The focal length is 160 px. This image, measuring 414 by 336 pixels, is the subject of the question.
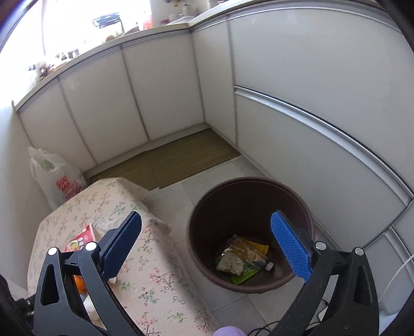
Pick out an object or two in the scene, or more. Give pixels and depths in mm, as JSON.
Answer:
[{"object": "brown trash bin", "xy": [250, 233], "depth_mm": 509}]

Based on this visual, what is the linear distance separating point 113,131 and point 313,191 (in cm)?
102.5

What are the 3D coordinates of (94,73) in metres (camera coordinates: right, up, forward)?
(-0.592, 0.505, 0.577)

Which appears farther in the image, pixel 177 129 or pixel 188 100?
pixel 177 129

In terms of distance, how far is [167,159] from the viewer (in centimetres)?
94.5

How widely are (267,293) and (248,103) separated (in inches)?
26.71

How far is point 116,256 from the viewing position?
0.217ft

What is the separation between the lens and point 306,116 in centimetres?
35.3

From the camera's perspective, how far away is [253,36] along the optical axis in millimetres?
360

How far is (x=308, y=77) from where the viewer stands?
285 mm

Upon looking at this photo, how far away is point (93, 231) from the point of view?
256 mm

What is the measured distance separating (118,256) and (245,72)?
611 millimetres

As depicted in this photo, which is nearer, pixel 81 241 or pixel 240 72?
pixel 81 241

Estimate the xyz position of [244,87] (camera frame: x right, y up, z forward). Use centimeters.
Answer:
(14.5, 31.1, 54.2)

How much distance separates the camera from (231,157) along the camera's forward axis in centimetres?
87.6

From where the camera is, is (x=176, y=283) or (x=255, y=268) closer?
(x=176, y=283)

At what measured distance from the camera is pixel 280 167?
1.795 feet

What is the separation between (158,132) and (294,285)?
1057 millimetres
